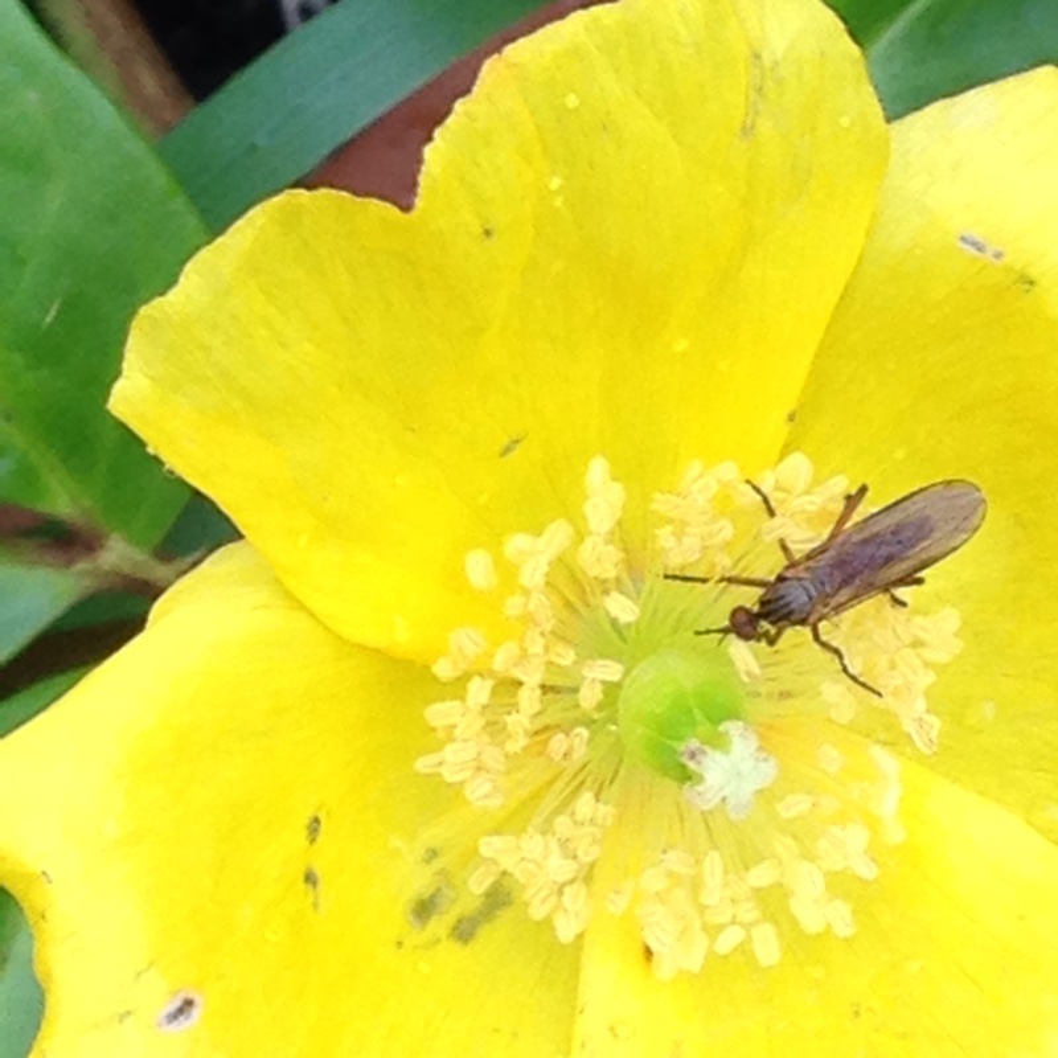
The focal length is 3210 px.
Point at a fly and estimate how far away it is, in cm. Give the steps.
Position in the image: (856, 564)
Edges: (697, 632), (983, 497)
Apparent size = sqrt((983 - 697)**2 + (632 - 497)**2) = 316 px
Real size ~ 1.1 cm
Depth = focal length * real size / apparent size = 3210 * 1.1 / 316 = 11.2 cm
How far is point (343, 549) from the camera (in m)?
0.106
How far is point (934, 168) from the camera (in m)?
0.114
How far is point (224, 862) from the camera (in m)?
0.105
